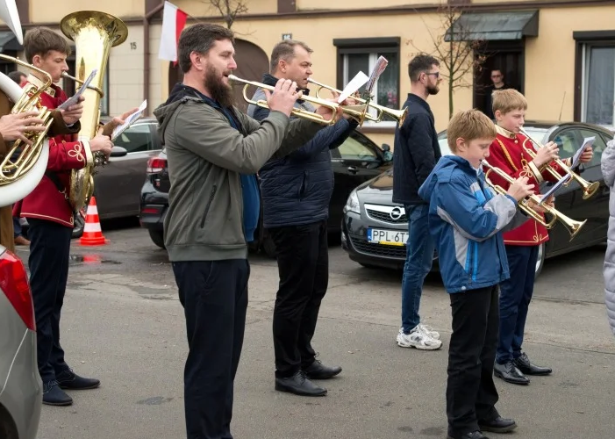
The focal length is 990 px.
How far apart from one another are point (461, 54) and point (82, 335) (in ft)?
36.5

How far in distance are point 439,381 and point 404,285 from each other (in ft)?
3.32

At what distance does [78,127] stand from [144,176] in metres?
8.62

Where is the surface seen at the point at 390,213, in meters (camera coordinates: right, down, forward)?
(0.80, -0.05, 9.43)

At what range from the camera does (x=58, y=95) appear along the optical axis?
5.72 metres

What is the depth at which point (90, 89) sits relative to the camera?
18.1ft

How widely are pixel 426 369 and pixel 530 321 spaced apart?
5.86 ft

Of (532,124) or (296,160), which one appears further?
(532,124)

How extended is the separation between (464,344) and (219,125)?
1.73 metres

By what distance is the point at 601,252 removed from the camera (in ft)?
38.0

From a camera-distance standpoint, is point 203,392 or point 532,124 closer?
point 203,392

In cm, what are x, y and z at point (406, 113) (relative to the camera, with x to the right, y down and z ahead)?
(68, -72, 670)

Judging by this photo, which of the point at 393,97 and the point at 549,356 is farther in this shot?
the point at 393,97

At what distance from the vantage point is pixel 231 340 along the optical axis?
172 inches

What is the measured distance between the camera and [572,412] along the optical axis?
218 inches

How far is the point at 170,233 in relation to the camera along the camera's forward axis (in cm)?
434

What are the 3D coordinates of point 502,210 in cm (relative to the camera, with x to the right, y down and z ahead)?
(95, -4, 480)

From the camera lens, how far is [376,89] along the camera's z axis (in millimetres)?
18567

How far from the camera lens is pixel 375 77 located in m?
5.29

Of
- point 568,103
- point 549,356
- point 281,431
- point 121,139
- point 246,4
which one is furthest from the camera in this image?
point 246,4

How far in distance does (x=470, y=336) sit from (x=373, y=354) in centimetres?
200

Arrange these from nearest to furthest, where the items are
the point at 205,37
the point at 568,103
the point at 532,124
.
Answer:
the point at 205,37 < the point at 532,124 < the point at 568,103

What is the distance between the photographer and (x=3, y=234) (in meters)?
4.65
